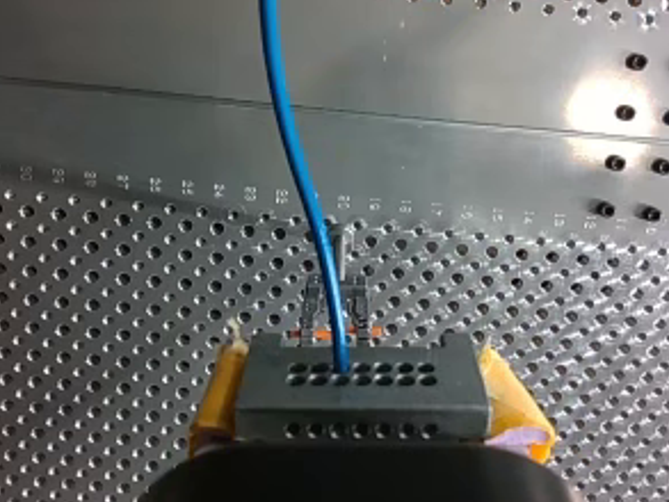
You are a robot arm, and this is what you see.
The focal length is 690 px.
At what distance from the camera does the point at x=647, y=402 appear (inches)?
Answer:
About 18.8 inches.
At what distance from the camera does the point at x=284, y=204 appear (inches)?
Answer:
About 17.4 inches.
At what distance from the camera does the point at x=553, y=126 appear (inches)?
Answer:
About 16.7 inches.
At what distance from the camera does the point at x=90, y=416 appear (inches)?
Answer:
About 19.1 inches.
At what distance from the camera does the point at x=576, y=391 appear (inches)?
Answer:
About 18.7 inches.
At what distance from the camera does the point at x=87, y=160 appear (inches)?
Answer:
About 17.2 inches.
